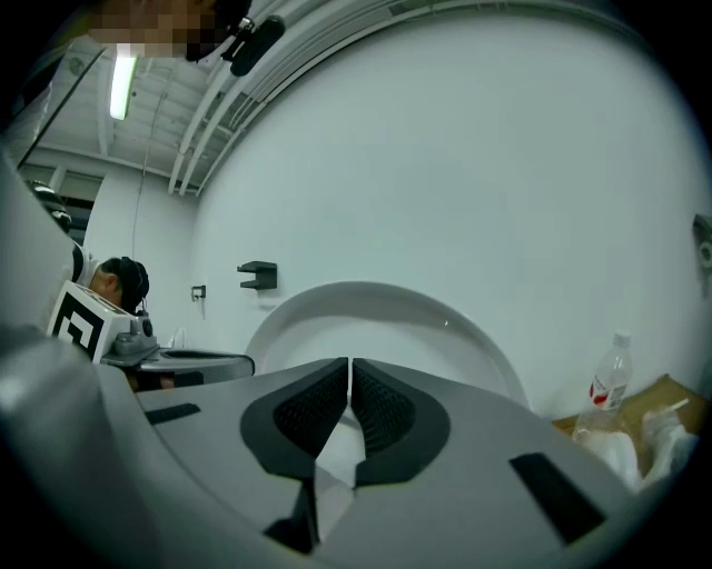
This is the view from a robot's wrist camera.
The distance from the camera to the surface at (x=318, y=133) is 59.0 centimetres.
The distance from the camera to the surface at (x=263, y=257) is 69.3 centimetres.
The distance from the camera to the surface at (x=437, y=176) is 35.0 centimetres.
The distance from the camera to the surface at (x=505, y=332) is 26.0 centimetres.
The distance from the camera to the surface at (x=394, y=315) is 16.2 centimetres.
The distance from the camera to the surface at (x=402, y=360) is 15.2 centimetres.
